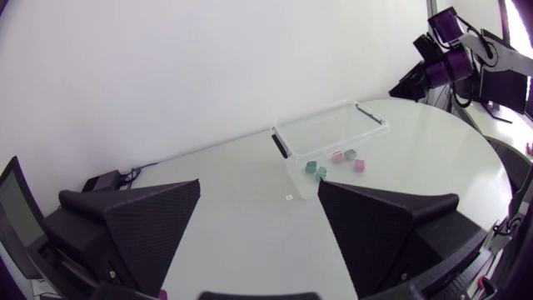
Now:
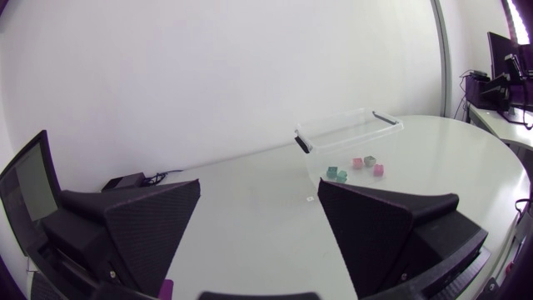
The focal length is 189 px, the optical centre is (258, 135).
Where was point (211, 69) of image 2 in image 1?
[178, 56]
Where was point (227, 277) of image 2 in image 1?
[216, 284]
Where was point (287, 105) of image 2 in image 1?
[263, 90]
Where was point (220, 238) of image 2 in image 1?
[203, 243]
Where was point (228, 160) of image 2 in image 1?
[202, 150]
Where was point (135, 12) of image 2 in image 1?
[95, 0]
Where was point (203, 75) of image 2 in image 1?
[170, 62]
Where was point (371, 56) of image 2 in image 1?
[355, 38]
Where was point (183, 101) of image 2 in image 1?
[151, 92]
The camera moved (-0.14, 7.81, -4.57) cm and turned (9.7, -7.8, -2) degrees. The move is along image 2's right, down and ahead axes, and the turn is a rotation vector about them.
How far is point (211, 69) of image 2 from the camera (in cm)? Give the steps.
In image 1: (178, 56)
Lens distortion: too large to triangulate
Depth ≈ 70.3 cm
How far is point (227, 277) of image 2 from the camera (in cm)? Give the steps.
In image 1: (216, 284)
Lens distortion: too large to triangulate
Depth ≈ 31.1 cm
